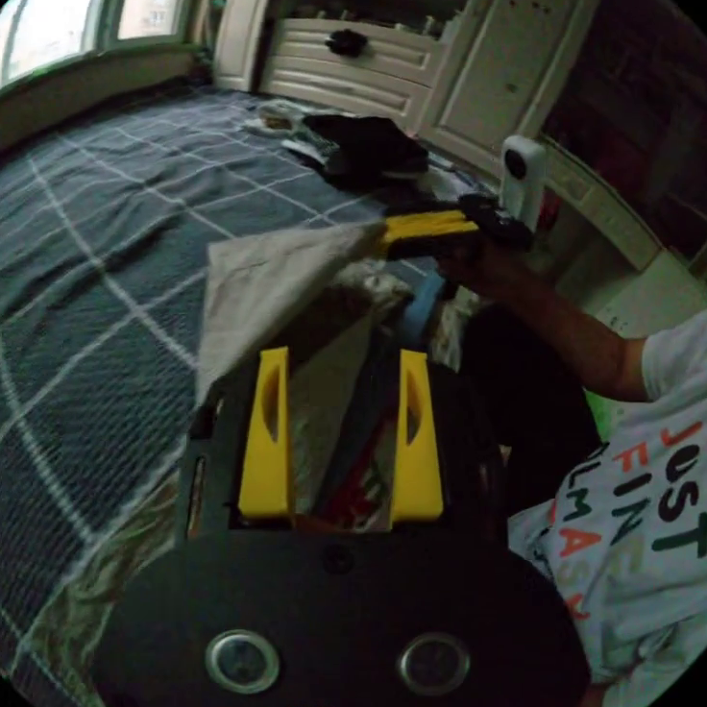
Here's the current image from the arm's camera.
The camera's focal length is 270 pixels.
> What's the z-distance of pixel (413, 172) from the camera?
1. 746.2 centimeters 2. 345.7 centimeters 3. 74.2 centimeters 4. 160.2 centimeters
3
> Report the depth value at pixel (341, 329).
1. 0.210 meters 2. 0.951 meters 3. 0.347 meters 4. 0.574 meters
3
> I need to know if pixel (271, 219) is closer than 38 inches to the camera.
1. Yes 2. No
1
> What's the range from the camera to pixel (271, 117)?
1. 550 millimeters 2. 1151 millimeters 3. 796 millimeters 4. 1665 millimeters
3
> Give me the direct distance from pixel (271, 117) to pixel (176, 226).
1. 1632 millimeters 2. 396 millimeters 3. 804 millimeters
3
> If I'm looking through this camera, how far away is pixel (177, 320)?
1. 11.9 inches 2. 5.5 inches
1
